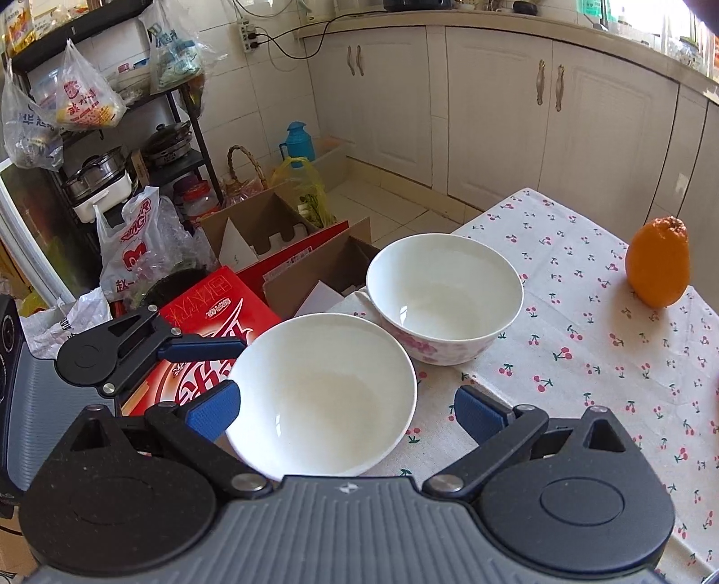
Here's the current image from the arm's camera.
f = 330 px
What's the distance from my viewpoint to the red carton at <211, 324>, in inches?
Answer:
19.4 in.
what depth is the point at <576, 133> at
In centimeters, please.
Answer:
67.5 cm.
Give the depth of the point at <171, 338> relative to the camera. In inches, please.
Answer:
7.5 in.
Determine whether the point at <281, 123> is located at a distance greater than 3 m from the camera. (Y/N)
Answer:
N.
